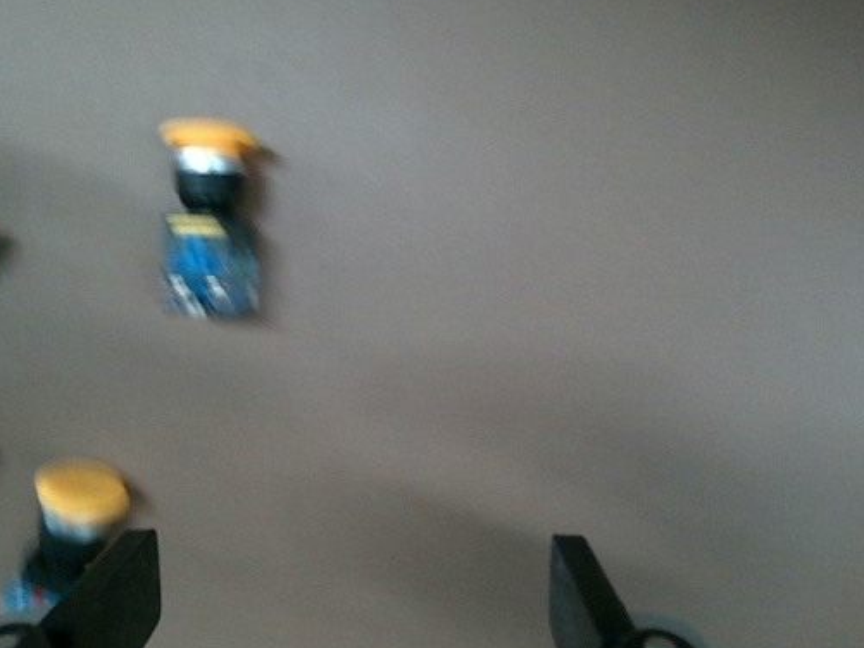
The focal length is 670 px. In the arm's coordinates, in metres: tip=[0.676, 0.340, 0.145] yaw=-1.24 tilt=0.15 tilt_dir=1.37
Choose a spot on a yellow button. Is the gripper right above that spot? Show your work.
Yellow button: at (80, 492)
Spot straight below the gripper: (418, 425)
Error right in the image ≈ -0.151 m
Error up in the image ≈ -0.027 m
Image right, in the arm's axes = (cos(yaw), sin(yaw)) = (cos(-1.24), sin(-1.24)) = (0.325, -0.946)
Image up, in the arm's axes = (-sin(yaw), cos(yaw)) = (0.946, 0.325)
Move = error right × image right + error up × image up = -0.151 × (0.325, -0.946) + (-0.027) × (0.946, 0.325) = (-0.075, 0.134) m
New position = tip + move = (0.676, 0.340) + (-0.075, 0.134) = (0.601, 0.474) m
Length of the move = √((-0.075)² + 0.134²) = 0.154 m
Lined up (within 0.02 m)? 0.154 ≥ 0.02, so no
